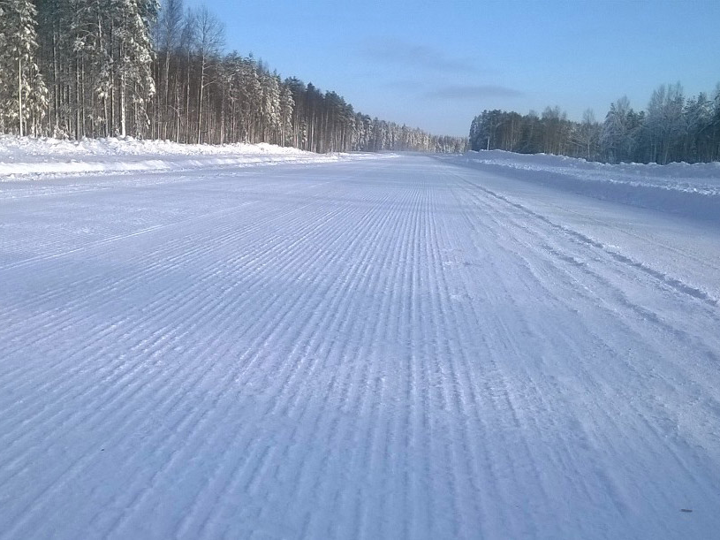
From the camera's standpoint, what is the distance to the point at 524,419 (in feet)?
10.9

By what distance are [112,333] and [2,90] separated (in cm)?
5146

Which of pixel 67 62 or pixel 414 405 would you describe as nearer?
pixel 414 405

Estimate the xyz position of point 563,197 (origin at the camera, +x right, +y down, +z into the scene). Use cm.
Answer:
(721, -257, 2075)

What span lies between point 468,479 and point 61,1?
49.9 meters

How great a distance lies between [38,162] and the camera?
75.0 feet

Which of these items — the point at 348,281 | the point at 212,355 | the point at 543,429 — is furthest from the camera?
the point at 348,281

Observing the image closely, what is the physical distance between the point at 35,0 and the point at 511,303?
55029 mm

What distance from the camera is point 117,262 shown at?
6.81 m

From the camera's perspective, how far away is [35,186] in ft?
49.7

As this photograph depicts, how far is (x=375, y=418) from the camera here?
324 cm

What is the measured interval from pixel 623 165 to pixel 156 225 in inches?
1507

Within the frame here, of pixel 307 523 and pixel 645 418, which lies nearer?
pixel 307 523

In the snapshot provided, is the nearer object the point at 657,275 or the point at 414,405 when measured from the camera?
the point at 414,405

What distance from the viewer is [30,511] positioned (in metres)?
2.31

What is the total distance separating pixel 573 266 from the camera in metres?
7.81

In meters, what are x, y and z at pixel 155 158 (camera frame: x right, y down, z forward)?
(-11.13, -6.07, 31.83)

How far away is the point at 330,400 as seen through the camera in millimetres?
3449

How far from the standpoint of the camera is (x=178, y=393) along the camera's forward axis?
3.43 meters

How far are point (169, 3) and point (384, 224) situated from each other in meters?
51.2

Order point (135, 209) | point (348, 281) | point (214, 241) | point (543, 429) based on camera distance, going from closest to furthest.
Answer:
point (543, 429) < point (348, 281) < point (214, 241) < point (135, 209)

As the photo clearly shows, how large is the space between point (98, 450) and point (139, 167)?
2614cm

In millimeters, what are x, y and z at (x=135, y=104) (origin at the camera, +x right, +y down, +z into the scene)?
(-18241, -13425, 47457)
